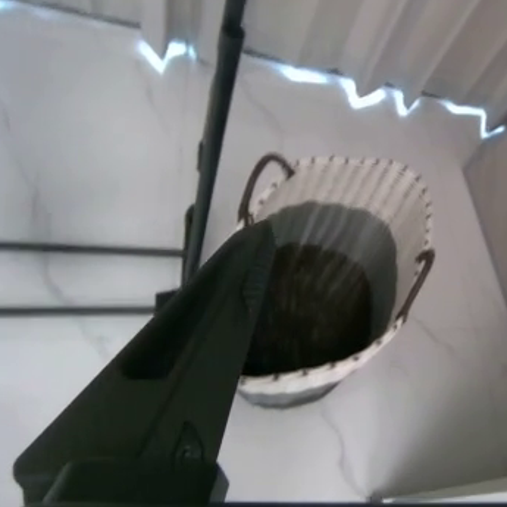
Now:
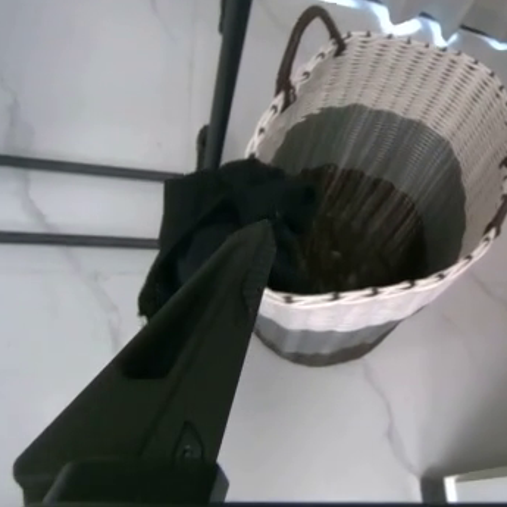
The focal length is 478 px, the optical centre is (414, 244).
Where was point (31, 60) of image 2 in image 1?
[49, 157]
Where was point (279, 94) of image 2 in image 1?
[241, 220]
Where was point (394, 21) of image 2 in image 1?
[360, 94]
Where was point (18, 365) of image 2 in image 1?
[42, 414]
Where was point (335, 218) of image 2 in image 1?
[300, 281]
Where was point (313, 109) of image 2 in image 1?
[274, 211]
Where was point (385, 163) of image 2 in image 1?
[338, 240]
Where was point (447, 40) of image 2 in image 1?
[409, 107]
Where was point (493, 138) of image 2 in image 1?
[416, 232]
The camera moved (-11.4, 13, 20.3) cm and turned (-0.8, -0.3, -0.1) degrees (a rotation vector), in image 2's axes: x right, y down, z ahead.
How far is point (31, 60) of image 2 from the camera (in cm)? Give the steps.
Match in image 1: (49, 157)
Lens distortion: too large to triangulate
Depth by eye ≈ 88.6 cm
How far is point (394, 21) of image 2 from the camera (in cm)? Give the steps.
Match in image 1: (360, 94)
Lens distortion: small
With the camera's turn undone = (360, 94) rotated by (0.8, 0.3, 0.1) degrees = (363, 87)
Disparity in y = 87 − 21 = 66 px
Pixels from centre = 87 − 244 = -157 px
Depth = (focal length × move down − pixels from centre × move ahead) / disparity = (478 × 13 − (-157) × 20.3) / 66 = (6214 − (-3187.1)) / 66 = 9401.1 / 66 = 142.4 cm
